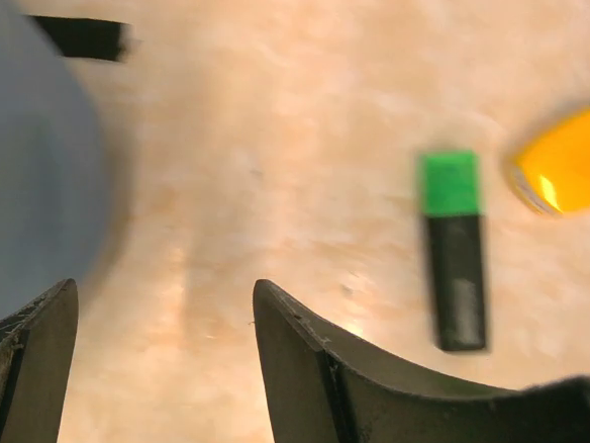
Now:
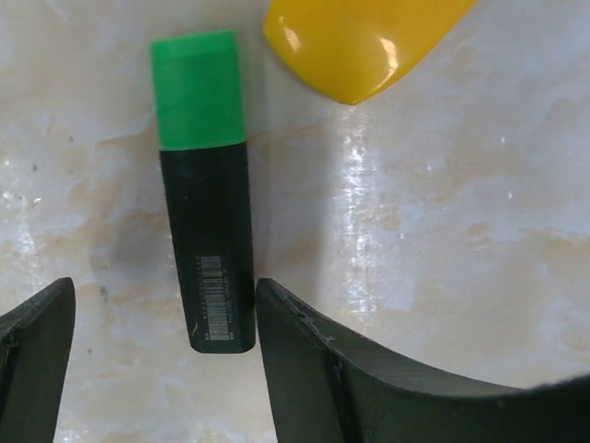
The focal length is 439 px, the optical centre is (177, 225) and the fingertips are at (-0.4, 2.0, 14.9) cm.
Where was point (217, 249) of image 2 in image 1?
[474, 279]
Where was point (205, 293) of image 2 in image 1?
[460, 306]
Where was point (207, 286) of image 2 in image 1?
[462, 302]
